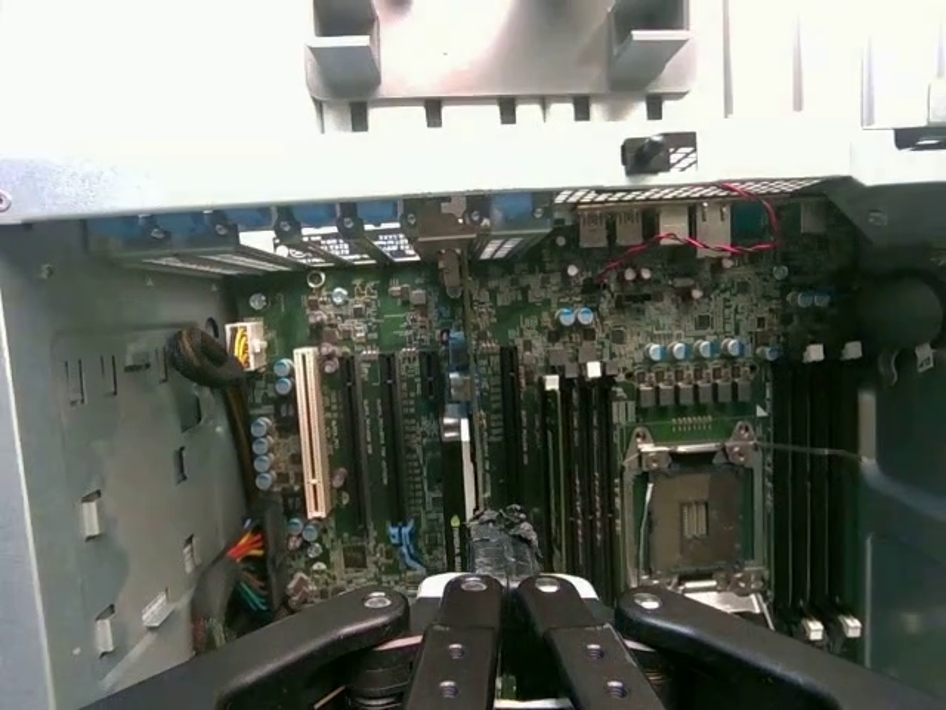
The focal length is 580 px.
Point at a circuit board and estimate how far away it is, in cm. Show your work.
Pixel: (521, 385)
Edges: (259, 429), (771, 395)
Size in pixels = √((771 − 259)² + (429 − 395)²) = 513 px
True size ≈ 26.8 cm
Depth = focal length × true size ÷ size in pixels = 580 × 26.8 ÷ 513 = 30.3 cm
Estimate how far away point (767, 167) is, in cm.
14.9
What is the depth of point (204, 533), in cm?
25.9
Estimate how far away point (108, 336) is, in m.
0.197
